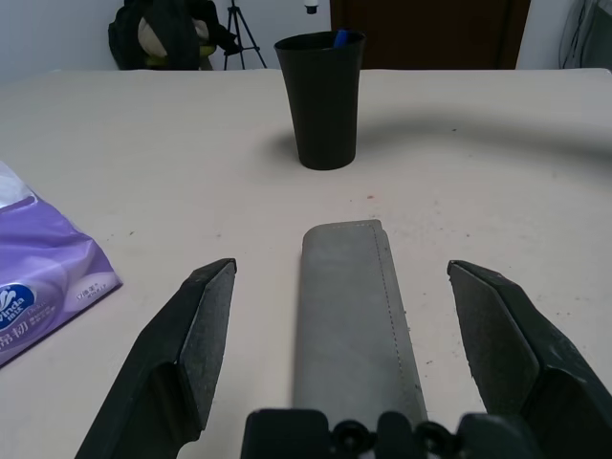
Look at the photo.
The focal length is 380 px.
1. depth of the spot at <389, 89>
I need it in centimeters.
Estimated at 56.4 cm.
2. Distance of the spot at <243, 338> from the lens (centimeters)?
Around 22.3 cm.
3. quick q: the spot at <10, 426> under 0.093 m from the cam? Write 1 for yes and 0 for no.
0
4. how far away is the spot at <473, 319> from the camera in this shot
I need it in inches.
Its depth is about 4.0 in.
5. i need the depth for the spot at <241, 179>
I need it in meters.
The depth is 0.383 m.
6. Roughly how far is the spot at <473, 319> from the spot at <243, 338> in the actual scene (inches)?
I'd say 6.0 in.
